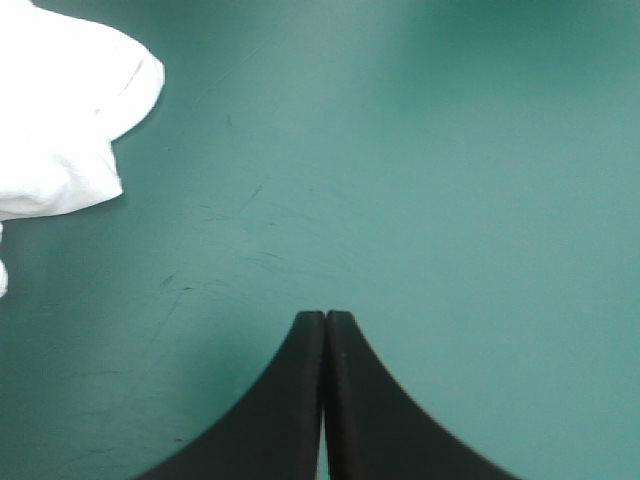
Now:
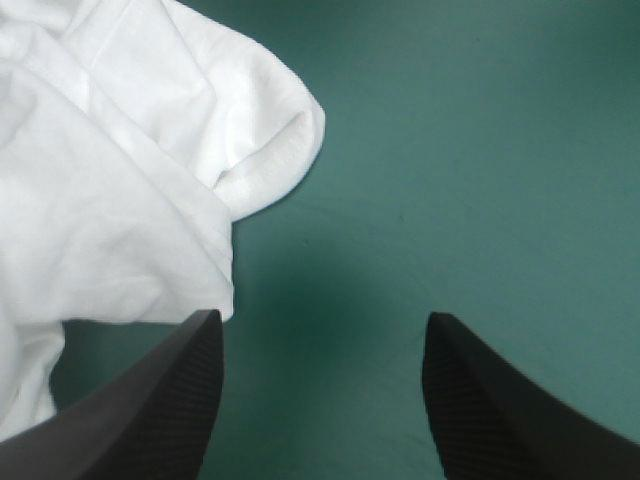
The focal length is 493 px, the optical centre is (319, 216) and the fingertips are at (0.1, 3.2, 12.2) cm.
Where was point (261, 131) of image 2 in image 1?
[120, 81]
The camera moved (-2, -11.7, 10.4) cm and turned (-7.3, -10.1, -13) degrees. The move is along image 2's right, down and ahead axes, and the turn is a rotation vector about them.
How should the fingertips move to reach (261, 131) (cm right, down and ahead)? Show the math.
Match in image 1: (120, 81)
Lens distortion: small
With the camera's turn undone = (120, 81) rotated by (7.3, 10.1, 13) degrees = (249, -13)
Shift in y = -13 - 131 = -144 px
Pixels from centre = -13 - 216 = -229 px
Depth = (focal length * move down - pixels from centre * move ahead) / shift = (493 * (-11.7) - (-229) * 10.4) / (-144) = (-5768.1 - (-2381.6)) / (-144) = -3386.5 / (-144) = 23.5 cm
Right of the camera = (x - centre x) * depth / focal length = (261 - 319) * 23.5 / 493 = -2.8 cm
Down from the camera = (y - centre y) * depth / focal length = (131 - 216) * 23.5 / 493 = -4.1 cm
Offset = (right, down, depth) - fingertips = (-2.8, -4.1, 23.5) - (0.1, 3.2, 12.2) = (-2.9, -7.3, 11.3) cm
Would the fingertips close on that exact spot? no
